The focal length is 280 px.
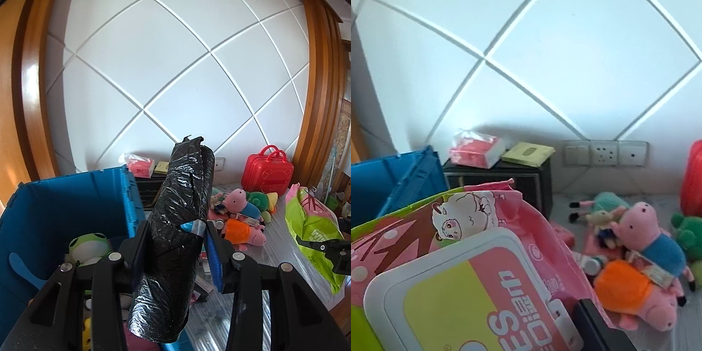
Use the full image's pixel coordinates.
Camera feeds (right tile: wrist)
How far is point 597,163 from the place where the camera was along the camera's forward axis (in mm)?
789

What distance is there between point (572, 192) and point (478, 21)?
0.553 meters

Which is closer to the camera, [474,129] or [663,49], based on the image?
[663,49]

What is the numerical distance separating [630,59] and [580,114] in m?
0.206

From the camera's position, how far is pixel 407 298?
7.2 cm

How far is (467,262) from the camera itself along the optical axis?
88 millimetres

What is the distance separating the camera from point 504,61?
26.70 inches

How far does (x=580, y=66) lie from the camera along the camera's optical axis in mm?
665

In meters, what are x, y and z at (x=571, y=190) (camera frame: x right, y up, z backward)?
(0.134, -0.044, -0.844)

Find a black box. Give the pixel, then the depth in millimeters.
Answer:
(533, 182), 658 millimeters

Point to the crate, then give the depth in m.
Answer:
(411, 178), 0.435 m

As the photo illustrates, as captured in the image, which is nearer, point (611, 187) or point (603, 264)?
point (603, 264)

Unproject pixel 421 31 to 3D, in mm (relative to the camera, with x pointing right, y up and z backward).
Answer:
(-258, 396, -640)

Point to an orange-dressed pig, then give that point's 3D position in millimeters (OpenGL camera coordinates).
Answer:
(637, 290), at (209, -200, -454)

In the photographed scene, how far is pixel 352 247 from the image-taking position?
8.0cm

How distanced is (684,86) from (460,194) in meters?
0.751

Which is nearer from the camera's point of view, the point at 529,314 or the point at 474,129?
the point at 529,314

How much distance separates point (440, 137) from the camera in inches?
31.76

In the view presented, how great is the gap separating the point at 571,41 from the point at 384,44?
0.492 m

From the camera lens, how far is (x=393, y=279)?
0.240ft
